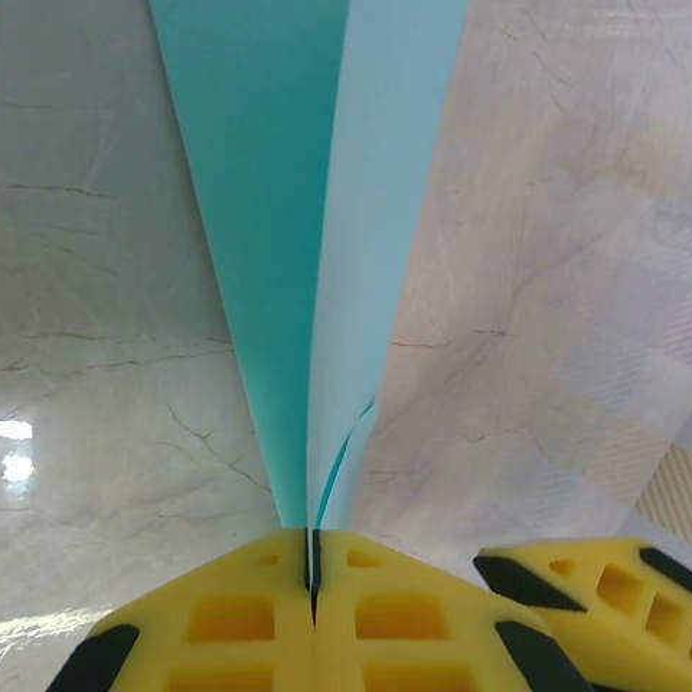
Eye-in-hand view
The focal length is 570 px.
- Question for the scene: gripper goes 5 inches ahead in its facing direction — is the part-folded turquoise sheet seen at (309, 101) still beyond it? True or false?
- false
- What move in the plane normal to the approach direction makes the tool tip face the part-folded turquoise sheet head-on? Use a full sentence.
- Lining the jaws up with the part-folded turquoise sheet requires a translation of 0.0 inches left and 2.6 inches up.
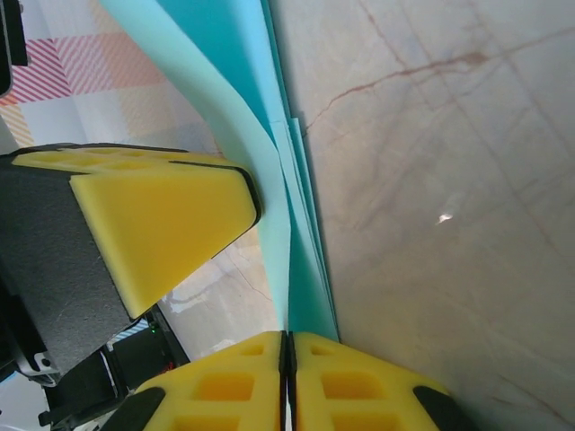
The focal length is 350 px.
- Question for the scene: gripper goes 2 inches ahead in its facing direction — is the paper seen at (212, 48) still beyond it? True or false?
- false
- What move in the plane normal to the approach direction makes the tool tip face the paper head-on? Use a full sentence.
- Lining the jaws up with the paper requires a translation of 0.7 inches left and 2.8 inches up.
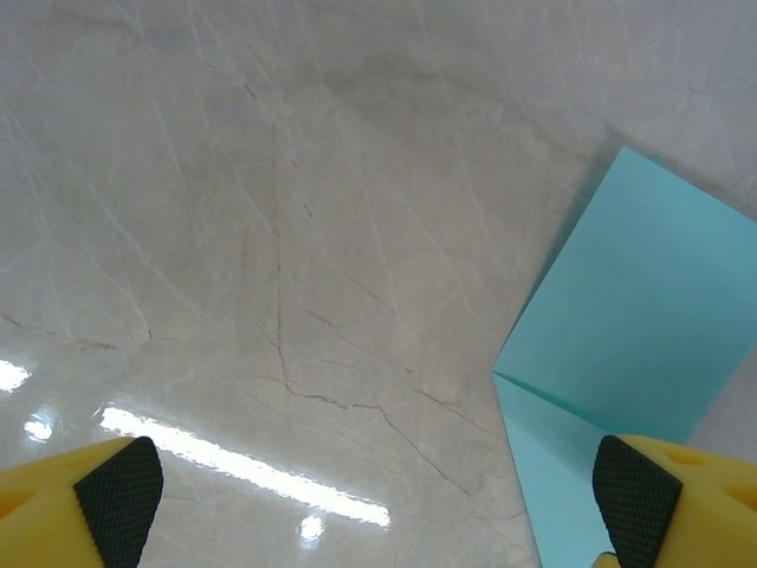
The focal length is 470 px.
- Question for the scene: gripper goes 8 inches ahead in its facing direction — is the part-folded turquoise sheet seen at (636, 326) still beyond it? True or false?
- false
